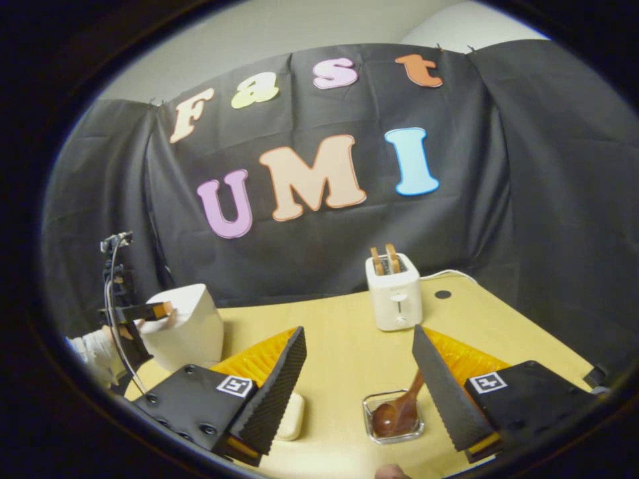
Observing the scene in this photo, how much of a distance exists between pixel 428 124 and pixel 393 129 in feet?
0.509

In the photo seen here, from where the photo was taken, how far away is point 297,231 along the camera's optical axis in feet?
2.731

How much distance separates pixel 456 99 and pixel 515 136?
0.318 m

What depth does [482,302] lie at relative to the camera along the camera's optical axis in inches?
18.72

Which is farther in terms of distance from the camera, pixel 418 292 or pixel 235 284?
pixel 235 284

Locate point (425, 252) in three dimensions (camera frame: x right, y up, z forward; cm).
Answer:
(40.7, -5.6, 75.2)

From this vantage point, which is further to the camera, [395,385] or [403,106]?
[403,106]

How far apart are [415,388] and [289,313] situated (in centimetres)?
56.2

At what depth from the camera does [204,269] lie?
91.7cm

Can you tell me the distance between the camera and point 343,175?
76.3cm

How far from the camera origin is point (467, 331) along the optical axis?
388 mm

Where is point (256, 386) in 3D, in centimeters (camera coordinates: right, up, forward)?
(-3.2, -7.1, 6.9)

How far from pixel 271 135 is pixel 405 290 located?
788 mm

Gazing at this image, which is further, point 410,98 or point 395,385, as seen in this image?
point 410,98

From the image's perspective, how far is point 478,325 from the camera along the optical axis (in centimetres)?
39.2

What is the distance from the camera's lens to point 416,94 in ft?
2.103

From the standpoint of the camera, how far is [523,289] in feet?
1.928
